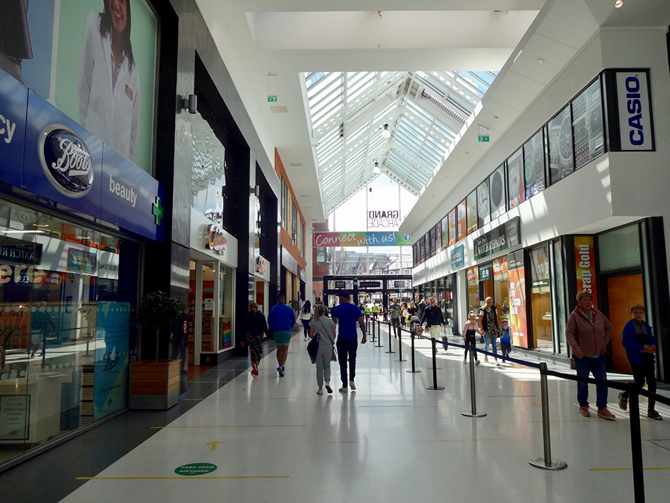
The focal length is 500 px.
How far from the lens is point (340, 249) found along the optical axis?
47594 mm

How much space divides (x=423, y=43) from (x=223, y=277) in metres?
7.52

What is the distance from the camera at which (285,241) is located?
23312mm

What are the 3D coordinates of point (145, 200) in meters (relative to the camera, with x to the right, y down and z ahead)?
(-2.49, -0.66, 6.51)

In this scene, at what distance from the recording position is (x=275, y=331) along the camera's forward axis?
10.1 metres

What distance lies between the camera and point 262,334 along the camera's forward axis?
1067 cm

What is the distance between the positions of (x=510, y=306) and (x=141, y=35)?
12.0 meters

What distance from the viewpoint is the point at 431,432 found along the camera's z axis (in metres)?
5.37

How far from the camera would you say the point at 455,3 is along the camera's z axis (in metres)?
9.80

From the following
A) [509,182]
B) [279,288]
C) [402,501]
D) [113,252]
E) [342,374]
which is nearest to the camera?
[402,501]

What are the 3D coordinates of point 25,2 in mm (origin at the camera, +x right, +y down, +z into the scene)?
(-2630, -2117, 4230)

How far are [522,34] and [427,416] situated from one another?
933 centimetres

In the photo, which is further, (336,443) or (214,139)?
(214,139)

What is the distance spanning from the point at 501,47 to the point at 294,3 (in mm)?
4954

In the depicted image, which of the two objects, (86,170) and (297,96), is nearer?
(86,170)

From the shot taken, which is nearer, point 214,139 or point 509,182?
point 214,139

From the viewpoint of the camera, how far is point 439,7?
995cm

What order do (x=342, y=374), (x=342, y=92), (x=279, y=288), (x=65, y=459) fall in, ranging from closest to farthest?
1. (x=65, y=459)
2. (x=342, y=374)
3. (x=342, y=92)
4. (x=279, y=288)

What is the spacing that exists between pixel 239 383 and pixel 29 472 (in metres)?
4.99

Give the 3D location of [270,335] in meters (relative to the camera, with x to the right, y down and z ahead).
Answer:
(-1.33, 1.73, 10.22)

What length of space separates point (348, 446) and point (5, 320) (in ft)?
10.7

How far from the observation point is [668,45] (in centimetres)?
897

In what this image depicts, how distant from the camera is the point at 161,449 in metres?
4.90
